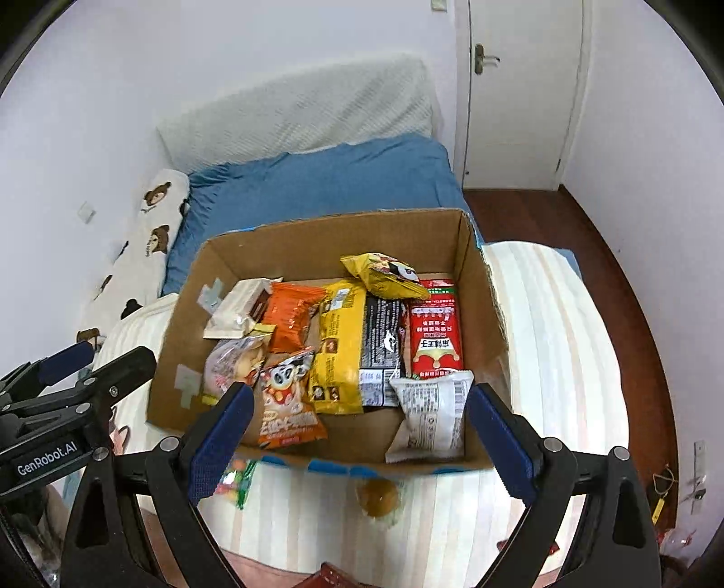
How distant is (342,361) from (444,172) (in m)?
1.073

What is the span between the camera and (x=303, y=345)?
348mm

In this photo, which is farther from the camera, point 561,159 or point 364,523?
point 561,159

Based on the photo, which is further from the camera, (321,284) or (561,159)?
(561,159)

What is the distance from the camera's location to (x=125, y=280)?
2.510ft

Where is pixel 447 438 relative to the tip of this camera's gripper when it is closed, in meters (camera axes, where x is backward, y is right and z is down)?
(-0.125, 0.084, 0.094)

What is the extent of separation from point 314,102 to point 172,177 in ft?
2.667

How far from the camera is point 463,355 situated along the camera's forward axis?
31.5 centimetres

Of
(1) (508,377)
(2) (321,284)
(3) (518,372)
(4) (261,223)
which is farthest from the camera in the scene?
(4) (261,223)

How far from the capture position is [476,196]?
1.649 m

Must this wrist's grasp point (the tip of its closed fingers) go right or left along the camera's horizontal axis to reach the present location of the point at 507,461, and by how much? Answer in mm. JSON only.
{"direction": "right", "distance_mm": 46}

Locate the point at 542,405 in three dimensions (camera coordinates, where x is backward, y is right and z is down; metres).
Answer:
(-0.267, 0.211, 0.111)

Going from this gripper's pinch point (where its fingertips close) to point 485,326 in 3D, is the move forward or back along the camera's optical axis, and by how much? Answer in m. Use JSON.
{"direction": "forward", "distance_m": 0.118}

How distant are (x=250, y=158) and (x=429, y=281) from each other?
140.5cm

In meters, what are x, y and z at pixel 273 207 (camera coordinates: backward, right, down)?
(-1.020, -0.357, -0.409)

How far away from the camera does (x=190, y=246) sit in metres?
0.964

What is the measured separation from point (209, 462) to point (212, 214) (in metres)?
1.260

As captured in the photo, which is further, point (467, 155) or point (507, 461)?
point (467, 155)

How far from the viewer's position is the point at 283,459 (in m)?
0.191

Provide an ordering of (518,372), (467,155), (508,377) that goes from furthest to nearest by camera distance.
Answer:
(467,155) > (518,372) > (508,377)

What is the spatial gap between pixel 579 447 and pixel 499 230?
1.501 m

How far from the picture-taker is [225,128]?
1119 millimetres

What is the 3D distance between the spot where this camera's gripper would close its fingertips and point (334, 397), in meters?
0.198

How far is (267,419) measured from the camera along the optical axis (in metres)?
0.290

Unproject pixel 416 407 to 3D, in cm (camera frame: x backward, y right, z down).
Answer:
(-26.4, 5.3, 9.6)

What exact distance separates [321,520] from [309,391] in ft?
0.527

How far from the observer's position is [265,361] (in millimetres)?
343
